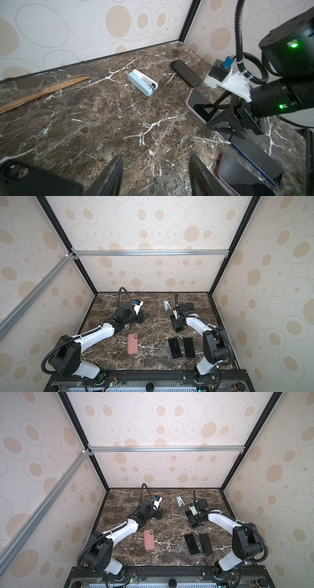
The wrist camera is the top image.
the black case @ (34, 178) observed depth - 7.8 inches
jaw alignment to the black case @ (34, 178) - left: 8.6 inches, down: 4.8 inches
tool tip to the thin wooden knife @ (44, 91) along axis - 8.3 inches
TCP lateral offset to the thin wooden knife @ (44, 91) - left: 11.5 inches
